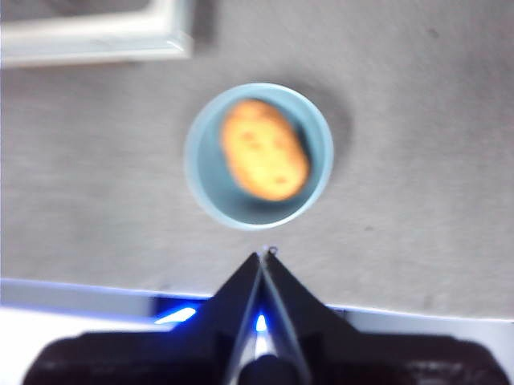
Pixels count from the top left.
What is the maximum extent of the potato? 9.3 cm.
Give me the width of the potato, please. 6.5 cm.
Please report the distance between the lens and the blue bowl. 32.4 cm.
